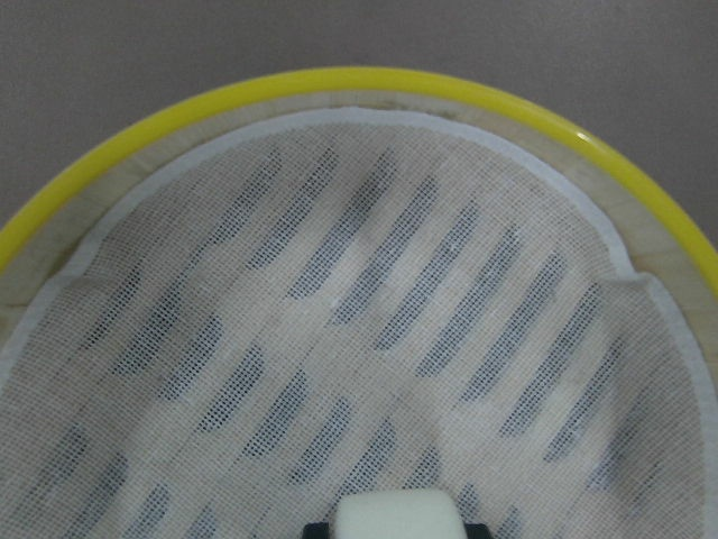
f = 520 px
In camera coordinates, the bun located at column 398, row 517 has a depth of 13.9 cm.
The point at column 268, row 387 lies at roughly 16.0 cm from the camera.
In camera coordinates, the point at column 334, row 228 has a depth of 16.3 cm.
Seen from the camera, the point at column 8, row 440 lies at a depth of 14.3 cm.
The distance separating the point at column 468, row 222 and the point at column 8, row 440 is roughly 14.6 cm.
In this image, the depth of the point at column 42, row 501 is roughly 14.6 cm.
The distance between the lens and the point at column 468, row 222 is 16.3 cm.
